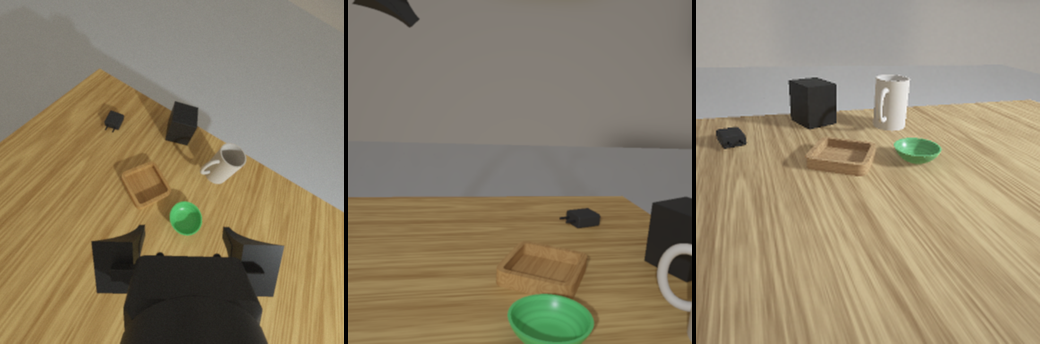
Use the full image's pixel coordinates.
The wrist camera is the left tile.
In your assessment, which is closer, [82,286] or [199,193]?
[82,286]

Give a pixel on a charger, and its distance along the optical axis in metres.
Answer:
[114, 120], 0.518 metres

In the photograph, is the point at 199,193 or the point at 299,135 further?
the point at 299,135

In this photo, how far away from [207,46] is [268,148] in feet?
4.139

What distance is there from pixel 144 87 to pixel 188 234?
1354 millimetres

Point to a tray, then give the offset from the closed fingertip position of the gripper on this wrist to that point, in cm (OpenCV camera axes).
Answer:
(145, 185), offset (-7.4, -1.8, 31.2)

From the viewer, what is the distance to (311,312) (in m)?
0.443

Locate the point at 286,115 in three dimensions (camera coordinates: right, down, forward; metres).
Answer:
(1.083, -0.530, 1.796)

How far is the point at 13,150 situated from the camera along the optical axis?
44.3cm

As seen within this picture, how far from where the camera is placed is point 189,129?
50.6 cm

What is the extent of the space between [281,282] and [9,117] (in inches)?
58.43

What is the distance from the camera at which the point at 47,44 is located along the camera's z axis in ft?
4.771

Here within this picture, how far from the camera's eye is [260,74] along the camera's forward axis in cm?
200.3

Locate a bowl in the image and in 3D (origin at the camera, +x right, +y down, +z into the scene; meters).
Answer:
[186, 218], at (0.035, 0.111, 0.466)

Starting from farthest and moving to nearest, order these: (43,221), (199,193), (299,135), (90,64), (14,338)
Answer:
(299,135) → (90,64) → (199,193) → (43,221) → (14,338)

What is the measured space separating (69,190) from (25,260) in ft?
0.481

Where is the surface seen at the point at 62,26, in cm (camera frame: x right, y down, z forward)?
(-87.1, -116.5, 157.6)

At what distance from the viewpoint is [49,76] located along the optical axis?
1330 mm

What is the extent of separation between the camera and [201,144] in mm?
584

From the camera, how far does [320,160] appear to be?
1.634 m

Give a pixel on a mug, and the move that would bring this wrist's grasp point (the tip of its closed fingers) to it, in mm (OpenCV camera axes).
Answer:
(221, 166), offset (111, -64, 298)

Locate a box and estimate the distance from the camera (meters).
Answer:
(182, 123), 0.489 meters
